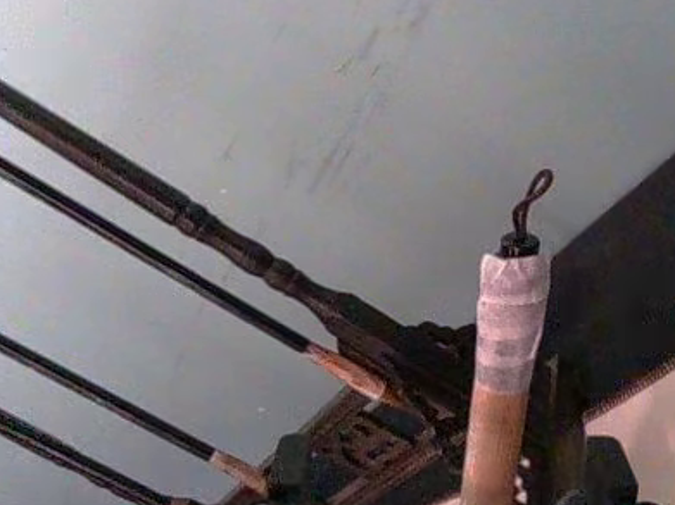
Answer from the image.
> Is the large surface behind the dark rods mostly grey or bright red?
Mostly grey
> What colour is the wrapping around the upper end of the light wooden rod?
White or pale pink
> Need depth of point <453, 24> from the camera. Report lengths in mm.
Roughly 369 millimeters from the viewpoint.
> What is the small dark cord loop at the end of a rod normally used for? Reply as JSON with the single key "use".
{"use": "hanging up the rod"}
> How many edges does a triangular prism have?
Nine
